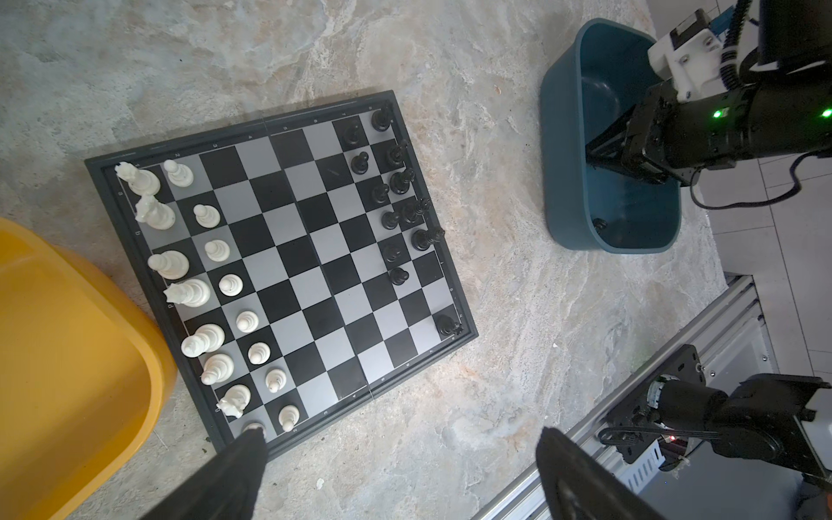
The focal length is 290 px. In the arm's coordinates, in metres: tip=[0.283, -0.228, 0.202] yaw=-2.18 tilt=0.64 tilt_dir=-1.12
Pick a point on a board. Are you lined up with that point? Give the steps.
Board: pixel (348, 331)
Spot straight below the gripper: (330, 355)
Offset right in the picture ≈ 0.015 m
Offset up in the picture ≈ 0.019 m
Picture right, in the arm's axes = (cos(yaw), sin(yaw)) = (cos(-2.18), sin(-2.18)) = (-0.572, -0.820)
Picture up, in the arm's axes = (-sin(yaw), cos(yaw)) = (0.820, -0.572)
Move = offset right · picture right + offset up · picture up = 0.015 · (-0.572, -0.820) + 0.019 · (0.820, -0.572) = (0.007, -0.023) m
Goal = tip + move = (0.283, -0.228) + (0.007, -0.023) = (0.290, -0.251) m
Distance to move = √(0.007² + (-0.023)²) = 0.024 m
Lined up (within 0.02 m)? 0.024 ≥ 0.02, so no
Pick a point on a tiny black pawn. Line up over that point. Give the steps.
Tiny black pawn: pixel (359, 163)
Spot straight below the gripper: (330, 355)
Offset right in the picture ≈ 0.020 m
Offset up in the picture ≈ 0.160 m
Picture right, in the arm's axes = (cos(yaw), sin(yaw)) = (cos(-2.18), sin(-2.18)) = (-0.572, -0.820)
Picture up, in the arm's axes = (-sin(yaw), cos(yaw)) = (0.820, -0.572)
Move = offset right · picture right + offset up · picture up = 0.020 · (-0.572, -0.820) + 0.160 · (0.820, -0.572) = (0.120, -0.108) m
Goal = tip + move = (0.283, -0.228) + (0.120, -0.108) = (0.403, -0.336) m
Distance to move = √(0.120² + (-0.108)²) = 0.161 m
Lined up to begin with (within 0.02 m)? 0.161 ≥ 0.02, so no
